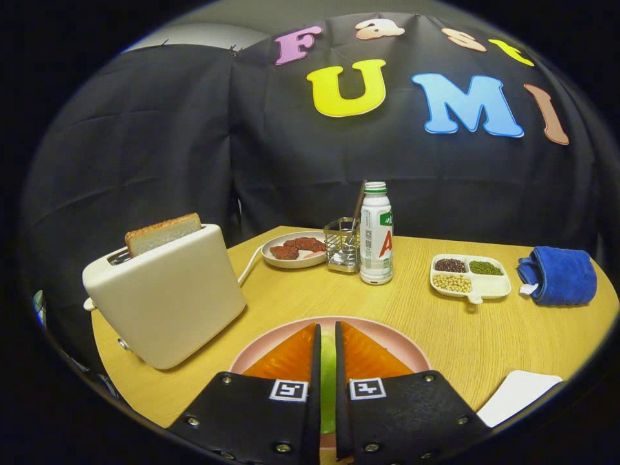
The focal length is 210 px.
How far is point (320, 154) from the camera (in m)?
0.674
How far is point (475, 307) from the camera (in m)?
0.248
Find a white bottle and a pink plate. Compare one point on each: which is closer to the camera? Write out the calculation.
White bottle: at (377, 236), depth ≈ 34.0 cm
Pink plate: at (405, 341), depth ≈ 18.7 cm
Comparison: 18.7 < 34.0
Closer to the camera: pink plate
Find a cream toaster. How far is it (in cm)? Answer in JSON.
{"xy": [172, 303], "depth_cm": 18.4}
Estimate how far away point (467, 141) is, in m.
0.459
